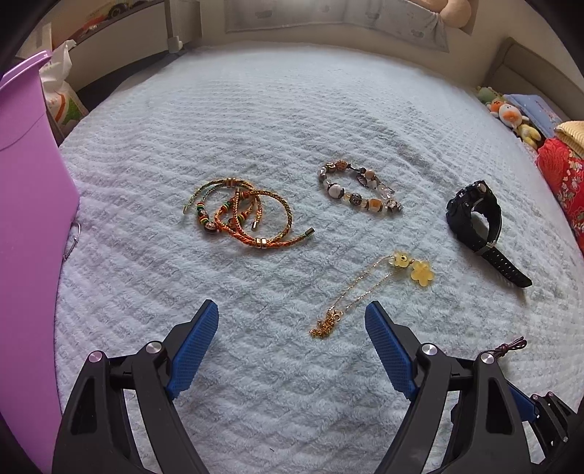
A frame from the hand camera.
Query: How far apart are point (352, 219) and point (366, 105) in real space, point to point in centimetres?
Result: 24.2 centimeters
Query: How far away does point (110, 339) sit from the point where this was shot in centimetres?
Result: 10.6 centimeters
Query: What's the distance from my viewpoint to point (264, 309) in centimetres?
Result: 13.0 centimeters
